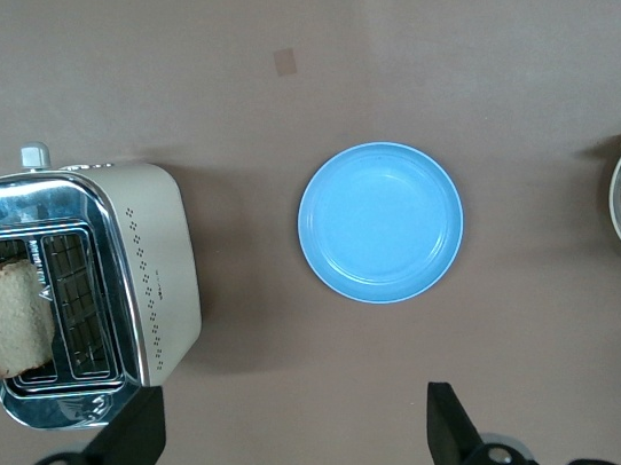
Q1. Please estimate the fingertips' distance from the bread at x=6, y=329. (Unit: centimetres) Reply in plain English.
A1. 35.3 cm, roughly.

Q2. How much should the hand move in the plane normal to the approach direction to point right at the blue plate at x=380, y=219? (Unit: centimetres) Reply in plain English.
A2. To center the blue plate at x=380, y=219 on the tool axis, the gripper moves 7.6 cm to the right and 3.5 cm up.

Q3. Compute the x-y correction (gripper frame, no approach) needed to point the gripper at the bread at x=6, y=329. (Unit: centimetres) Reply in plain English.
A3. Aligning the claw with the bread at x=6, y=329 in the tool frame takes 27.2 cm to the left and 4.9 cm down.

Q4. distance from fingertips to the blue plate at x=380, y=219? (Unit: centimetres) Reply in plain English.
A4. My estimate: 39.7 cm.

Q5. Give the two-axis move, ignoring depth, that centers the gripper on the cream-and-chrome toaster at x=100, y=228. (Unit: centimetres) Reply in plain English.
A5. I'd say 18.9 cm to the left and 3.9 cm up.

